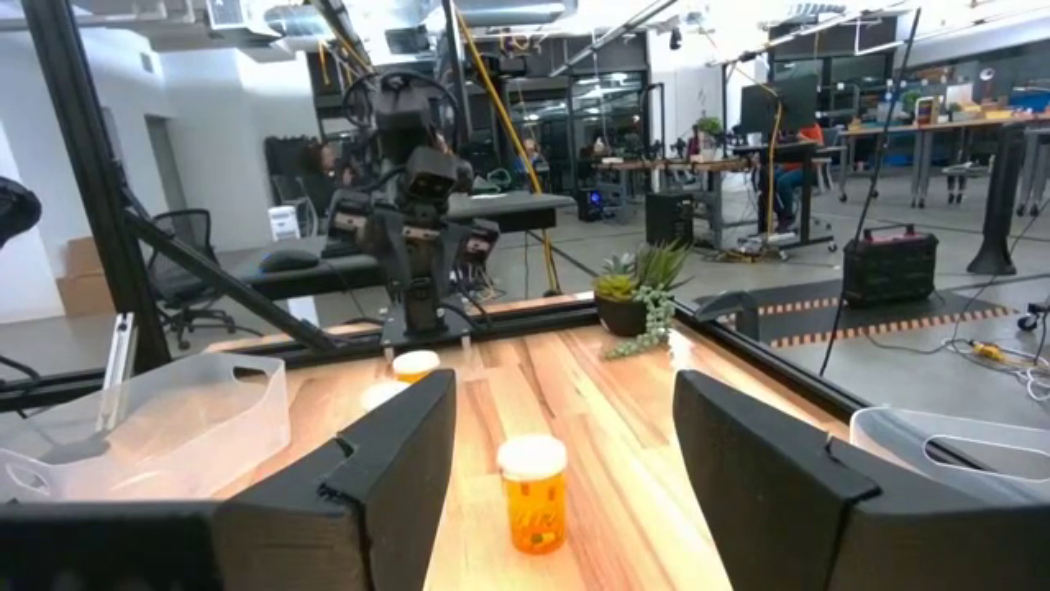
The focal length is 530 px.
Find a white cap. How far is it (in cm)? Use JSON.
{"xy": [530, 458], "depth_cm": 34.9}
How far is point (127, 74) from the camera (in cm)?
445.3
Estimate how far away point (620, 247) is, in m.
4.11
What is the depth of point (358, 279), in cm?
113.6
